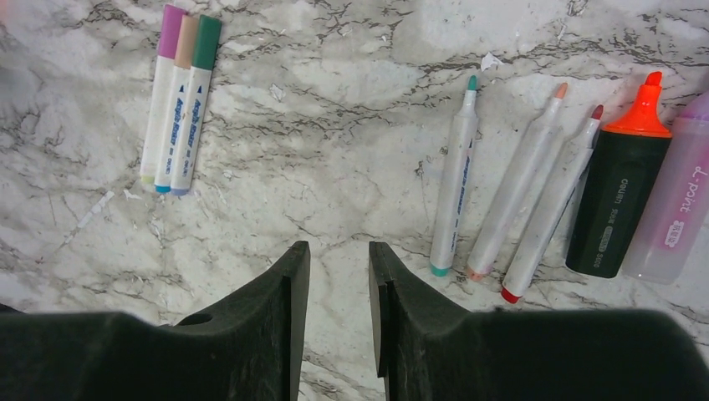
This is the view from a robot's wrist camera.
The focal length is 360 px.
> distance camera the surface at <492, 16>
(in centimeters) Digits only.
17.7
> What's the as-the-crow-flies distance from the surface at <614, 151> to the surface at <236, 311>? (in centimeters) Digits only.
17.5
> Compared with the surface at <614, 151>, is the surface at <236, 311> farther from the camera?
no
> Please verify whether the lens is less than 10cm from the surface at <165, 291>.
no
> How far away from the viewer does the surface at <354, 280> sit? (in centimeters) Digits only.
24.4
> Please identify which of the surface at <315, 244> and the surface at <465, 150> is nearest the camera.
surface at <465, 150>
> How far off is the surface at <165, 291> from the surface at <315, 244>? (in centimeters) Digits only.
15.4
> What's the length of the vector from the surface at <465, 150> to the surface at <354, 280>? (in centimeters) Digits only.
11.3
